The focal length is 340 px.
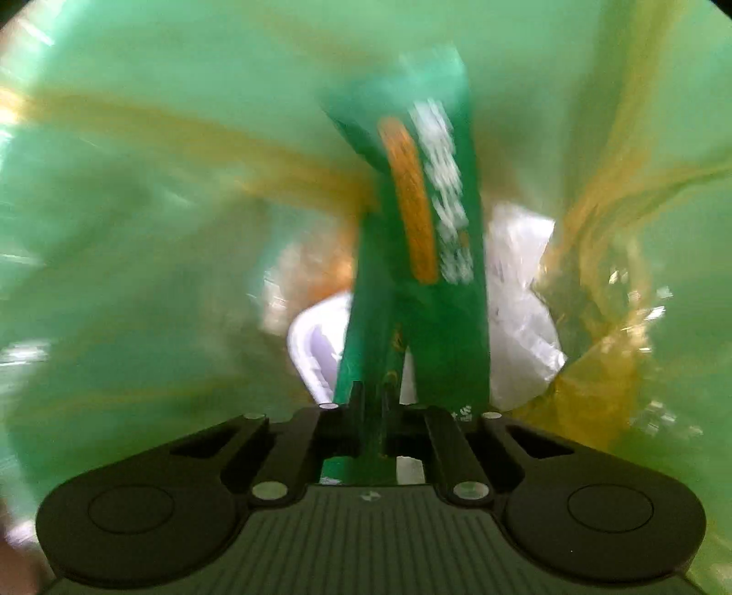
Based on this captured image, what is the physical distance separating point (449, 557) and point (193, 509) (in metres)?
0.042

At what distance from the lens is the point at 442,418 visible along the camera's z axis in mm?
89

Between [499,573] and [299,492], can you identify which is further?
[299,492]

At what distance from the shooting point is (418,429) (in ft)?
0.294

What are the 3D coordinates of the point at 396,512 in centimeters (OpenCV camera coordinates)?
(0.4, 3.4, 5.0)

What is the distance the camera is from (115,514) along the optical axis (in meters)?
0.038

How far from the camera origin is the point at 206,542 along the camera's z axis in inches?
1.52

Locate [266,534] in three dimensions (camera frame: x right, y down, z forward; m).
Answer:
(-0.016, 0.035, 0.043)

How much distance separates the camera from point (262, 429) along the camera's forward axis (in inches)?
3.33

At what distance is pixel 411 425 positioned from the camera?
0.092 meters

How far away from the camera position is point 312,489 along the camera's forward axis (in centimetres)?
5.5

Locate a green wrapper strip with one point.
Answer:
(366,330)

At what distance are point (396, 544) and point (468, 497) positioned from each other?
0.055 feet

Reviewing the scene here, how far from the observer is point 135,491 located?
45mm

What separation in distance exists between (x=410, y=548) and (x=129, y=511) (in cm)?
4.8

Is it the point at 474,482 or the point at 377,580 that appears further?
the point at 474,482
